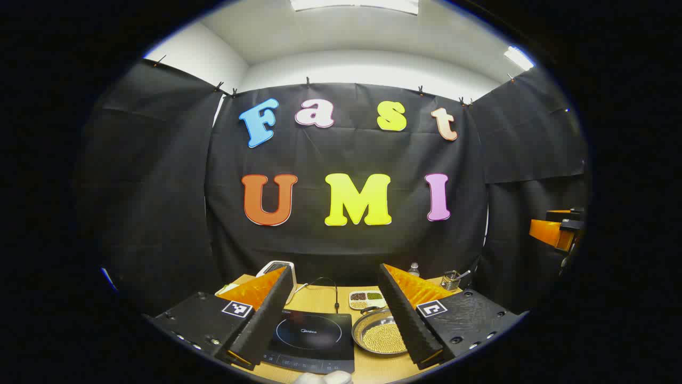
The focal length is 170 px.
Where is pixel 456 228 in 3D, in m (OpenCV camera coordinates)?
(0.710, 0.227, 0.841)

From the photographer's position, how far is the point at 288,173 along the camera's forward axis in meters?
0.826

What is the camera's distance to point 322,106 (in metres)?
0.849

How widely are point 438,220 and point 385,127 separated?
2.184 ft

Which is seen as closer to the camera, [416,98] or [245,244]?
[245,244]

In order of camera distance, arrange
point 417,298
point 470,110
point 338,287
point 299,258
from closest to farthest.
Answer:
point 417,298
point 338,287
point 299,258
point 470,110

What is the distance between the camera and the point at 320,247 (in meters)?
0.811

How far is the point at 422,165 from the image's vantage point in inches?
33.60

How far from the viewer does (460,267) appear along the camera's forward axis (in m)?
0.824

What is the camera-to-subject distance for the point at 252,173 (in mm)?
819

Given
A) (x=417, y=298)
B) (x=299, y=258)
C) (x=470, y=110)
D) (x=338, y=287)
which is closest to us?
(x=417, y=298)

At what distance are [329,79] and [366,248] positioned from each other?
3.995 feet

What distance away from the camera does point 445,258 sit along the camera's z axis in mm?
827

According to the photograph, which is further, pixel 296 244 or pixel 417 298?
pixel 296 244

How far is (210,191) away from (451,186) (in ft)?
4.665

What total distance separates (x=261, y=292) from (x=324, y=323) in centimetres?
51.0

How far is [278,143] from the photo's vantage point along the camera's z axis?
0.831m

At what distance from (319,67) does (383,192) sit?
1.127 metres

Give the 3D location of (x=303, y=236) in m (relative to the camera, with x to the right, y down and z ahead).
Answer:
(-0.182, 0.234, 0.811)

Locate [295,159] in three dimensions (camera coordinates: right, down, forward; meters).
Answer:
(-0.227, -0.207, 0.831)

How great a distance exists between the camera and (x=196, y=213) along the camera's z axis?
2.226 ft

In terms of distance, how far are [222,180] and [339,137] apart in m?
0.708

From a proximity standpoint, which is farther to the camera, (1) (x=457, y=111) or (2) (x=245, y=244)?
(1) (x=457, y=111)
